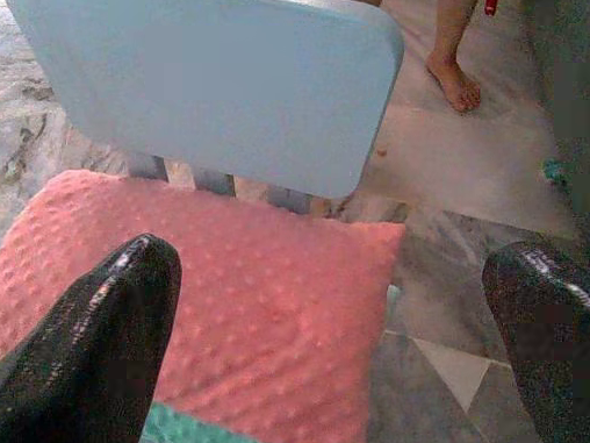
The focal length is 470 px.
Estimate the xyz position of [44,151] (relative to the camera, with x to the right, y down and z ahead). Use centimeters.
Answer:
(-64.0, -17.7, 121.4)

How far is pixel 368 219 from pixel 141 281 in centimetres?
96.2

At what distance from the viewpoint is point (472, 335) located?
867 millimetres

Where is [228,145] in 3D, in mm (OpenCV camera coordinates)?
(-65, -73, 465)

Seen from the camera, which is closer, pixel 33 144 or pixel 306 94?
pixel 306 94

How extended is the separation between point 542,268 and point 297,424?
0.32m

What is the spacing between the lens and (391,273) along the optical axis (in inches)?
17.25

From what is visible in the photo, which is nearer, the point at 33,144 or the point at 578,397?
the point at 578,397

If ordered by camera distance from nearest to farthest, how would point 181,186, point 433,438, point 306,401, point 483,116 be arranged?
point 306,401 < point 181,186 < point 433,438 < point 483,116

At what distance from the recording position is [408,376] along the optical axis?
829 mm

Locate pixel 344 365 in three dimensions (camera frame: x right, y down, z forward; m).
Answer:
(0.040, 0.115, 0.376)

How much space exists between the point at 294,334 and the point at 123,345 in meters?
0.32

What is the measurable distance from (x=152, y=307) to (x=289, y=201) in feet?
1.34

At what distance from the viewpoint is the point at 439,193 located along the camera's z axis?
1061 millimetres

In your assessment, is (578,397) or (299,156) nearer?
(578,397)

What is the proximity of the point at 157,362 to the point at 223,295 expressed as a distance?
0.32 meters

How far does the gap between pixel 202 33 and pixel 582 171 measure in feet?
2.60

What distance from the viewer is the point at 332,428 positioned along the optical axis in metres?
0.36

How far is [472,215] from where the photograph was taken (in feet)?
3.36

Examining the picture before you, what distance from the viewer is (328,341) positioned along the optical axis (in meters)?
0.39

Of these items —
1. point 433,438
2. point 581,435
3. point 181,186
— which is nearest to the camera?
point 581,435

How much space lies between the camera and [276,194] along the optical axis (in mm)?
494

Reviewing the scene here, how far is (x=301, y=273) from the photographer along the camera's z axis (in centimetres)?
42.3
